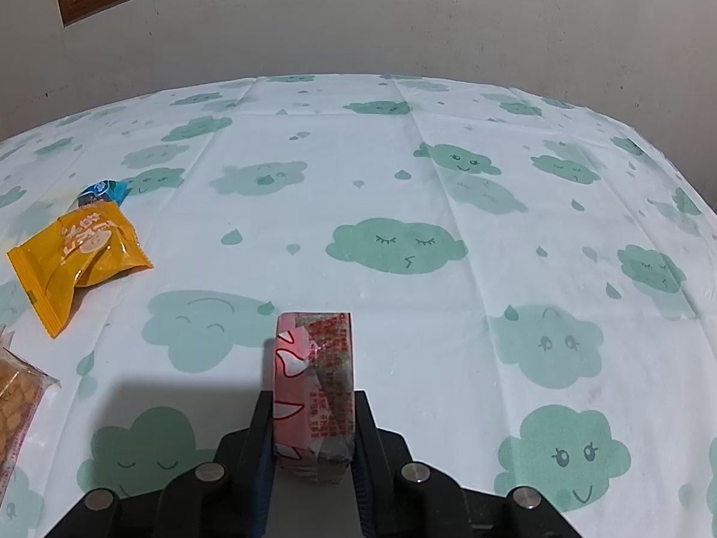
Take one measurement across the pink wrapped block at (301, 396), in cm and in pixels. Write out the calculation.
Real size ≈ 2.3 cm
Opposite edges: (273, 396), (352, 396)
Size in pixels = 352 − 273 = 79 px
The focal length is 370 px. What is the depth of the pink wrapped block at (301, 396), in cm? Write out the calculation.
Distance from the camera = focal length × real size / size in pixels = 370 × 2.3 / 79 = 10.8 cm
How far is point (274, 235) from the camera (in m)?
0.20
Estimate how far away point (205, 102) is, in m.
0.38
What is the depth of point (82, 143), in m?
0.35
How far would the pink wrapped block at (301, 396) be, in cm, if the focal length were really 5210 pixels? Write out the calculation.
Distance from the camera = focal length × real size / size in pixels = 5210 × 2.3 / 79 = 151.7 cm
